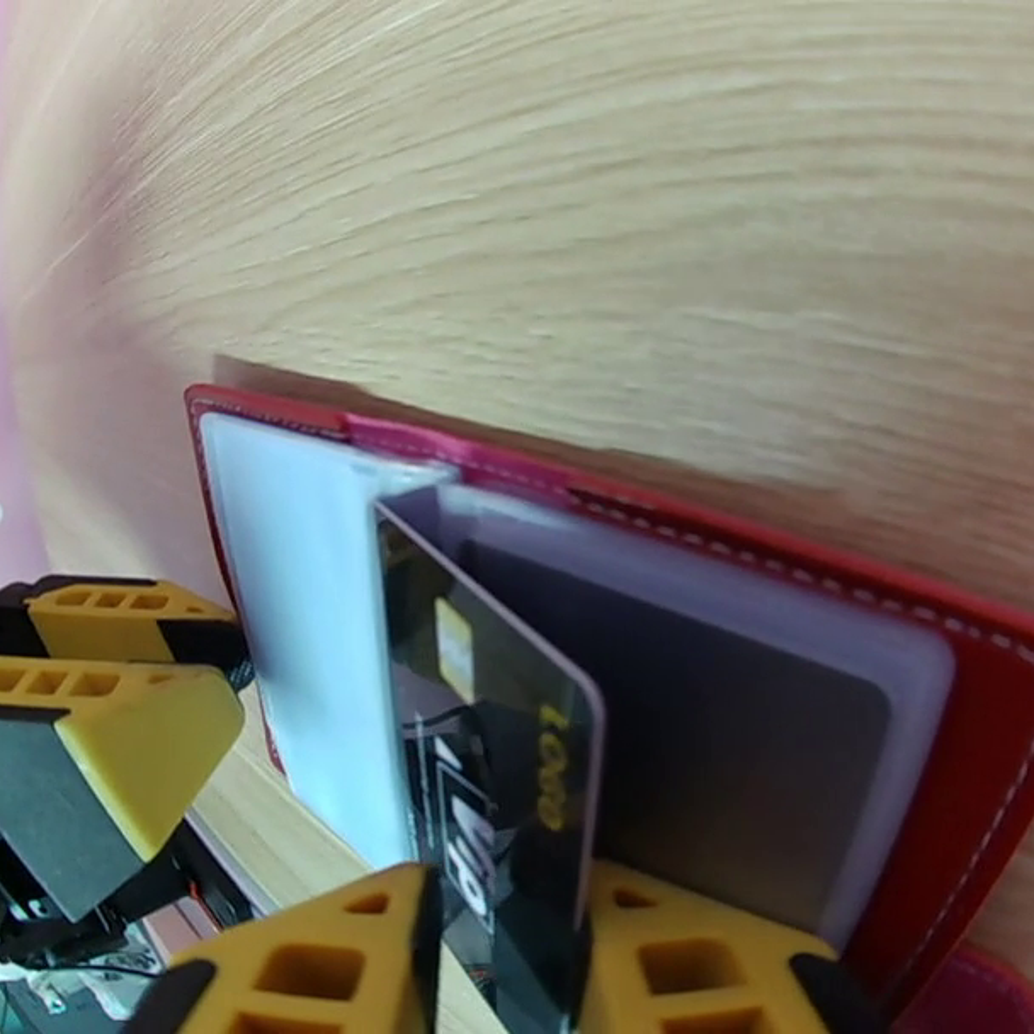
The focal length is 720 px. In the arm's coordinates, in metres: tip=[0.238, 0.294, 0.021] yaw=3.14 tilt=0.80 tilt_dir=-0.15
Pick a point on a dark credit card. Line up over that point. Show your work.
Dark credit card: pixel (495, 713)
Where the gripper would land: (511, 891)
Gap right in the image ~ -0.003 m
Gap up in the image ~ 0.029 m
Image right, in the arm's axes = (cos(yaw), sin(yaw)) = (cos(3.14), sin(3.14)) = (-1.000, 0.002)
Image up, in the arm's axes = (-sin(yaw), cos(yaw)) = (-0.002, -1.000)
Move = gap right * image right + gap up * image up = -0.003 * (-1.000, 0.002) + 0.029 * (-0.002, -1.000) = (0.003, -0.029) m
New position = tip + move = (0.238, 0.294) + (0.003, -0.029) = (0.241, 0.265) m
Distance to move = sqrt(0.003**2 + (-0.029)**2) = 0.029 m
Already lined up (within 0.02 m)? 0.029 >= 0.02, so no
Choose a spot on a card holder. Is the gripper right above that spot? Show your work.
Card holder: pixel (1011, 708)
Where the gripper would land: (511, 891)
Gap right in the image ~ 0.050 m
Gap up in the image ~ 0.045 m
Image right, in the arm's axes = (cos(yaw), sin(yaw)) = (cos(3.14), sin(3.14)) = (-1.000, 0.002)
Image up, in the arm's axes = (-sin(yaw), cos(yaw)) = (-0.002, -1.000)
Move = gap right * image right + gap up * image up = 0.050 * (-1.000, 0.002) + 0.045 * (-0.002, -1.000) = (-0.050, -0.045) m
New position = tip + move = (0.238, 0.294) + (-0.050, -0.045) = (0.188, 0.249) m
Distance to move = sqrt((-0.050)**2 + (-0.045)**2) = 0.067 m
Lined up (within 0.02 m)? 0.067 >= 0.02, so no
